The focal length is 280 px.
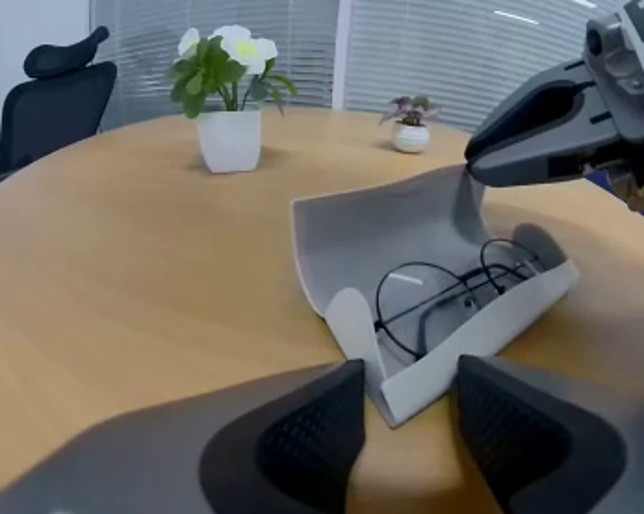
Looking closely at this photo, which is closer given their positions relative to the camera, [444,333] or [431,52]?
[444,333]

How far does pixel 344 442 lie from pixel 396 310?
6.8cm

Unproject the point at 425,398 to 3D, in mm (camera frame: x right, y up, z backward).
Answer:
(38, -58, -101)

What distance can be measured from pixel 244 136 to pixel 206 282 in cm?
18.2

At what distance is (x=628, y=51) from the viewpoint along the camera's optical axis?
0.06 meters

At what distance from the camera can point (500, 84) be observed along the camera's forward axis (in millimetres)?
598

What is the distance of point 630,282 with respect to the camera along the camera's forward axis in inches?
5.50

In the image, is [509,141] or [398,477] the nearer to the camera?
[398,477]

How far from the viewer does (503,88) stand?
0.60 m

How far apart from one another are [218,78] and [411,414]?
11.67 inches

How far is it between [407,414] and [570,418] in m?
0.07

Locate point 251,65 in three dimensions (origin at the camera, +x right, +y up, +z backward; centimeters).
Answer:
(-7.6, 17.5, -23.5)

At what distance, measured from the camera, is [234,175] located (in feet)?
1.02

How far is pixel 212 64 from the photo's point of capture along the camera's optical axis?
0.740 feet

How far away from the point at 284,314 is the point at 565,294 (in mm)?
182

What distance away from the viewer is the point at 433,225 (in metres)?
0.18

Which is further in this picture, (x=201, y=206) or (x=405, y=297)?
(x=201, y=206)

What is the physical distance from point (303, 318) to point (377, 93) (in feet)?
2.60

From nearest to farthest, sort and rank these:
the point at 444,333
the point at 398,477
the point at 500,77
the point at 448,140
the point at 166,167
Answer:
the point at 398,477, the point at 444,333, the point at 166,167, the point at 448,140, the point at 500,77

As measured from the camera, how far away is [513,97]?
0.15 meters

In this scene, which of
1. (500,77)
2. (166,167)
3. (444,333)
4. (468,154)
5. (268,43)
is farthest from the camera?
(500,77)

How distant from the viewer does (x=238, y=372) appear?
5.01 inches

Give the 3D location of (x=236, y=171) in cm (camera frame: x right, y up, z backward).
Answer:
(-10.0, 9.4, -31.7)
